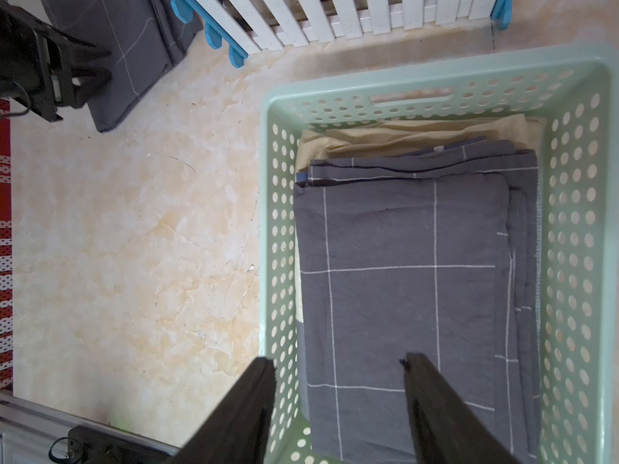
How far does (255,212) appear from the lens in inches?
13.24

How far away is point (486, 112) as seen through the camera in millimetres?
219

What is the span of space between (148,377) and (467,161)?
0.484 m

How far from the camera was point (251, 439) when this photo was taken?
0.262 ft

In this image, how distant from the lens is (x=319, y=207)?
8.67 inches

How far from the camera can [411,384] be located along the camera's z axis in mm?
88

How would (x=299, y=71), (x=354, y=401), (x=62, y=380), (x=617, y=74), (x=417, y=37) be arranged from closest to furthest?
(x=617, y=74) < (x=354, y=401) < (x=417, y=37) < (x=299, y=71) < (x=62, y=380)

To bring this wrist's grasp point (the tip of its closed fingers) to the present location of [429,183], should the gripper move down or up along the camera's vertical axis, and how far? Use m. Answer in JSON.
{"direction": "up", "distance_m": 0.086}

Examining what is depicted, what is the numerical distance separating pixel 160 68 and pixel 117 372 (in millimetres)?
420

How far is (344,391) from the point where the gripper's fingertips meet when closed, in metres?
0.159

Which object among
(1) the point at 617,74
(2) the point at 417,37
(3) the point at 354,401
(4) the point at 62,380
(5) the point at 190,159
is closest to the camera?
(1) the point at 617,74

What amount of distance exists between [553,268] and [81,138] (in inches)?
25.06

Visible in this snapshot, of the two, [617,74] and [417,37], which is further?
[417,37]

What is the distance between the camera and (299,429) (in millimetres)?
290

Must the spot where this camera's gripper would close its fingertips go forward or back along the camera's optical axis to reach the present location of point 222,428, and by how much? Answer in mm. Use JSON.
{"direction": "back", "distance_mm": 29}

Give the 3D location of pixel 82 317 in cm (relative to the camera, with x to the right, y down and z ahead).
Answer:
(-35.8, 12.7, 45.1)

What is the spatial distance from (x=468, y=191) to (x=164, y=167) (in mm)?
385

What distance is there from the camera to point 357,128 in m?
0.239

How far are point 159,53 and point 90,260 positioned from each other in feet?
1.015

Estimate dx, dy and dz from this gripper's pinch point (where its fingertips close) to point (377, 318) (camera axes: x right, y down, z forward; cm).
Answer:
(4.9, 1.8, 12.2)

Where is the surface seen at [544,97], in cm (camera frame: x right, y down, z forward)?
(18.9, -10.1, 19.1)

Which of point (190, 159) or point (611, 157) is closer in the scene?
point (611, 157)

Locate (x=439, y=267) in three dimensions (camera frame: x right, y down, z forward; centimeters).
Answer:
(10.5, 2.6, 19.9)

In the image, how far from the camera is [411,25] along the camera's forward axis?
253mm

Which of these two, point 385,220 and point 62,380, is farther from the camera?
point 62,380

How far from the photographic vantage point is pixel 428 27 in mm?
254

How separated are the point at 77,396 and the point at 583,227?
681mm
